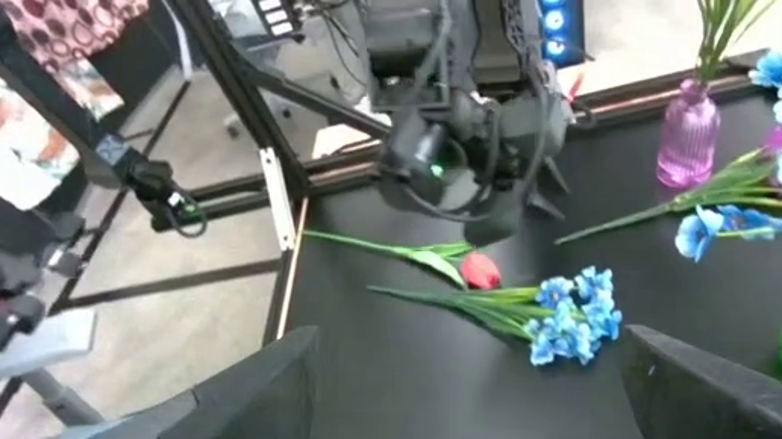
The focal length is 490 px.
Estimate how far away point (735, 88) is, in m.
0.689
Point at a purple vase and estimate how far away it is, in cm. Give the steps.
Location: (690, 126)
Opposite edges: (681, 187), (698, 84)
Size in the image = sqrt((698 - 681)**2 + (187 - 84)**2) = 104 px
True size ~ 12.7 cm
Depth = focal length * true size / size in the image = 490 * 12.7 / 104 = 59.8 cm
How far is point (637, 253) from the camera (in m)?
0.573
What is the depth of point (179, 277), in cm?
199.5
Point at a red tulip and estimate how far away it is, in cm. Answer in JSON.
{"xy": [478, 267], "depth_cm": 58.9}
